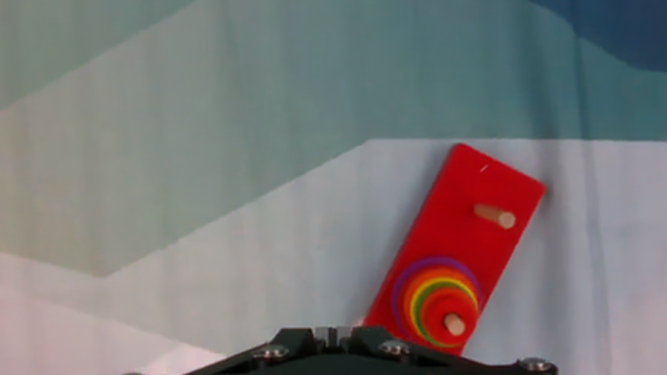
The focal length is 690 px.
1. Please report the distance between the lens and the point at (484, 343). Measure in cm.
Approx. 41.9 cm.
2. How far is the point at (315, 96) from where the picture was taken? Measure in cm.
Approx. 40.4 cm.
3. How far back from the lens is the point at (494, 235)? Measure in cm.
Approx. 40.2 cm.
4. what is distance between the point at (292, 154) and the point at (494, 235)
Measure in cm.
Approx. 12.6 cm.
5. depth of the point at (82, 282)
Measure in cm.
Approx. 40.7 cm.
6. depth of the point at (215, 46)
Measure in cm.
Approx. 40.0 cm.
7. what is distance of the point at (6, 154) to the camera
Measure in cm.
Approx. 40.0 cm.
8. how far is it the point at (315, 96) to the point at (6, 154)
Measure in cm.
Approx. 18.0 cm.
